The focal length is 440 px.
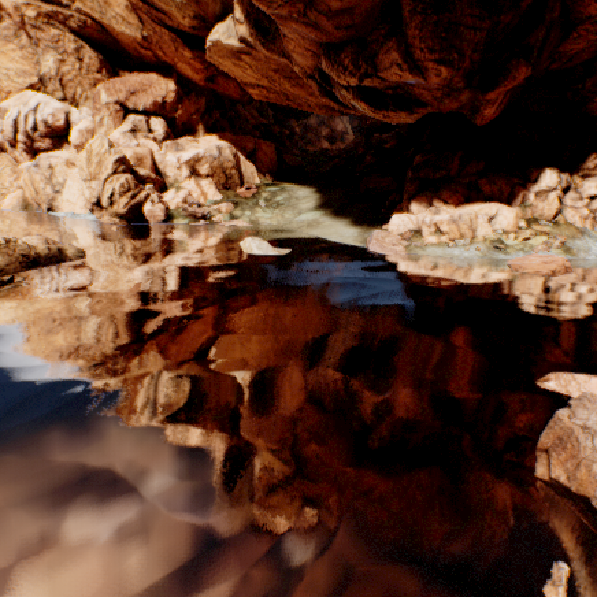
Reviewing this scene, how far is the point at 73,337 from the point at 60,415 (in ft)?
19.5

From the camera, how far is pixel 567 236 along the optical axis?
120 feet

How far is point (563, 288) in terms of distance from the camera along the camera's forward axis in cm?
2598

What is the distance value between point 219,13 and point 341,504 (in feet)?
152

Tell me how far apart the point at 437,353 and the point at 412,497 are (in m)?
8.05

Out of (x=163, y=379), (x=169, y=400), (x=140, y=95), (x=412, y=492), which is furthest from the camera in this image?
(x=140, y=95)

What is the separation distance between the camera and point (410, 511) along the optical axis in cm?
932

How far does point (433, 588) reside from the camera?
7669 mm

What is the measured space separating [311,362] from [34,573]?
9.93 meters

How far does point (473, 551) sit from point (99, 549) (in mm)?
7109

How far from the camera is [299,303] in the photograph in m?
22.2

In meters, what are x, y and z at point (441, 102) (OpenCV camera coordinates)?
(11.20, -15.35, 33.84)

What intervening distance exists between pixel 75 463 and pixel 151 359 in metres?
5.55

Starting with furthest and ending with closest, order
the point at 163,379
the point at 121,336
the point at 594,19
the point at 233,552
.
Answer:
1. the point at 594,19
2. the point at 121,336
3. the point at 163,379
4. the point at 233,552

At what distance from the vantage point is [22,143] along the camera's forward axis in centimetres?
5495

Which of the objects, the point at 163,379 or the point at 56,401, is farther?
the point at 163,379

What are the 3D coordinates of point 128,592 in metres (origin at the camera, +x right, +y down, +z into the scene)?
(-2.89, 4.99, 7.56)

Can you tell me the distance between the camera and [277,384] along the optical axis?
1439 centimetres

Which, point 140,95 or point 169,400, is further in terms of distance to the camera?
point 140,95

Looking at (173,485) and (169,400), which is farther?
(169,400)

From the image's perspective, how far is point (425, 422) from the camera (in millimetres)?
12452

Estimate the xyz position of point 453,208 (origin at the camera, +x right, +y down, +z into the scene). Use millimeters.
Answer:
(13493, -7783, 37586)

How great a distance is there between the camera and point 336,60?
106 ft
